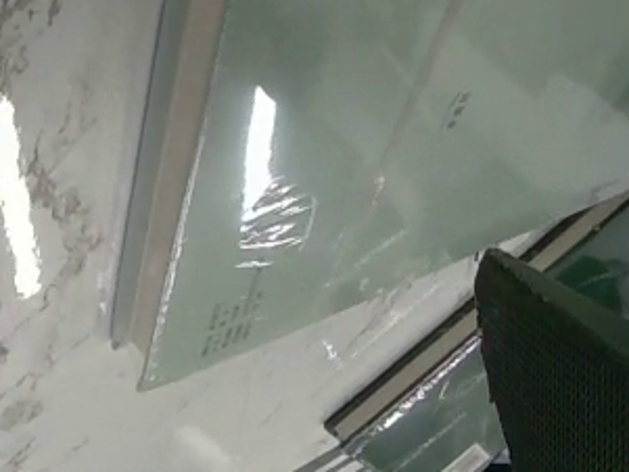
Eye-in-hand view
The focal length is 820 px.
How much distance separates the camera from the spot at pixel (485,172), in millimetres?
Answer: 232 mm
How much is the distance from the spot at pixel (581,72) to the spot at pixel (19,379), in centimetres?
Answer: 16.7 cm
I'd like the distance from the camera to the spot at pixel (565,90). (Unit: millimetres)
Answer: 223 mm
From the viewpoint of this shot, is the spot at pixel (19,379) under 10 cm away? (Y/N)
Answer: N
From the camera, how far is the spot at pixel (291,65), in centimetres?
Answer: 15.1 cm
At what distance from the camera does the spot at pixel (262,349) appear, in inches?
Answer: 10.9 in
